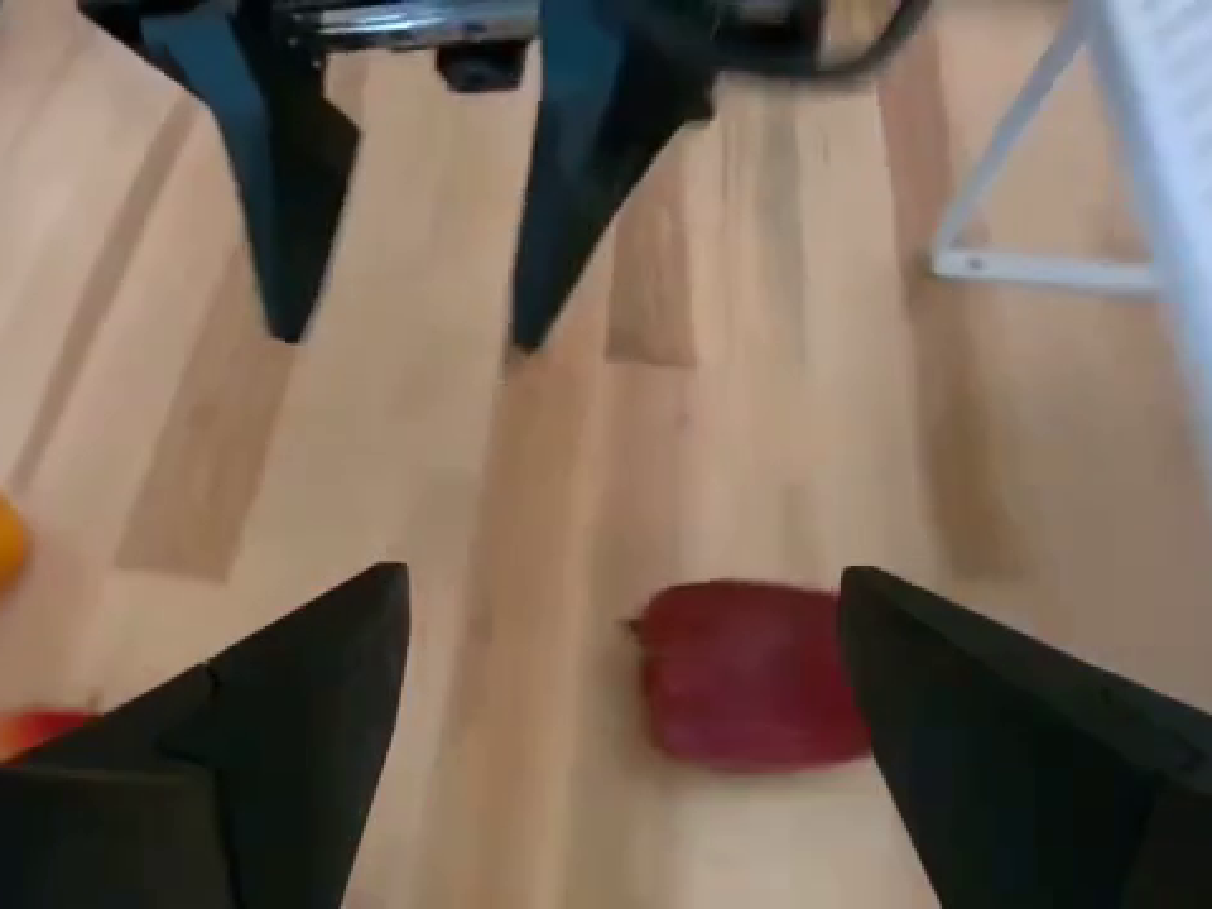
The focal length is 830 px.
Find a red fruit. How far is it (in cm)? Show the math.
Position in the image: (746, 690)
Opposite edges: (736, 580), (763, 770)
Apparent size = sqrt((763 - 736)**2 + (770 - 580)**2) = 192 px
Physical size ~ 5.5 cm
Distance = focal length * physical size / apparent size = 830 * 5.5 / 192 = 23.8 cm
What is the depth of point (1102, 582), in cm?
30.2
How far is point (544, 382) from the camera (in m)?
0.342
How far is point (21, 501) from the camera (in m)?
0.317
